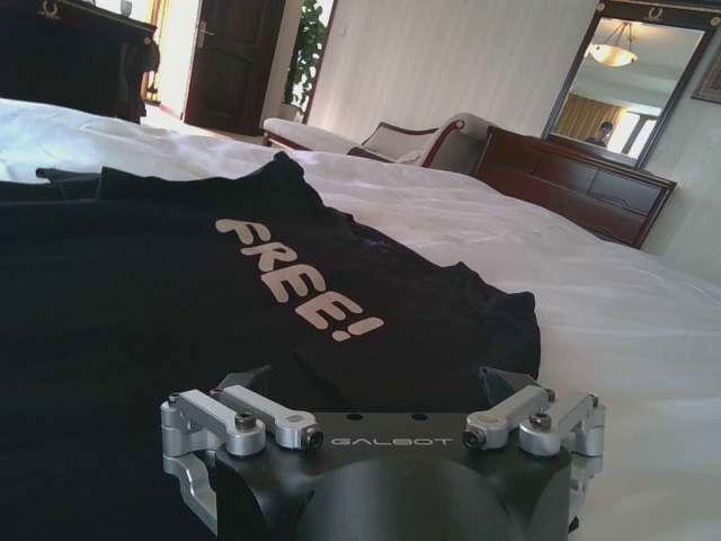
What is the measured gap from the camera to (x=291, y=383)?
0.882ft

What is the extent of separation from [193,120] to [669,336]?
4.836 m

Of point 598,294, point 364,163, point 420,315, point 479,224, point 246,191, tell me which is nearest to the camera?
point 420,315

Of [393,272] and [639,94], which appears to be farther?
[639,94]

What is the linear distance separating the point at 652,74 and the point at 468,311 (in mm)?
3239

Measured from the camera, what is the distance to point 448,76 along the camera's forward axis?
11.903 feet

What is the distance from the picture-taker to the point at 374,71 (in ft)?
13.278

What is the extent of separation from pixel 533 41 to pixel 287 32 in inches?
112.35

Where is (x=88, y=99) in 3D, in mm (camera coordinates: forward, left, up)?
(2837, 1730, 1126)

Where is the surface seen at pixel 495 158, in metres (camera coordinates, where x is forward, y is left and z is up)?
(3.003, -0.955, 0.784)

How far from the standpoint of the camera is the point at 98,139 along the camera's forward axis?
0.520 m

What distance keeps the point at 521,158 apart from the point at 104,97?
2.783m

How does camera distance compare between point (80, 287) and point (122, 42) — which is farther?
point (122, 42)

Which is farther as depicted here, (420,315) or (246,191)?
(246,191)

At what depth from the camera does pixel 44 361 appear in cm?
22.0

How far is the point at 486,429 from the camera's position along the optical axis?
122mm

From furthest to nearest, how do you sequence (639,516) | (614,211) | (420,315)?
(614,211) → (420,315) → (639,516)

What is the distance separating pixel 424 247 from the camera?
0.578m

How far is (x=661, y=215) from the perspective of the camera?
2876 millimetres

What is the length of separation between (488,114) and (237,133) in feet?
9.363

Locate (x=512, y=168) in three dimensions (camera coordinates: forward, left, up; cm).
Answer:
(294.3, -105.0, 70.1)

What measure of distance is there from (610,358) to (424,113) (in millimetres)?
3685

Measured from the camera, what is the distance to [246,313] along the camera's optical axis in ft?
1.049
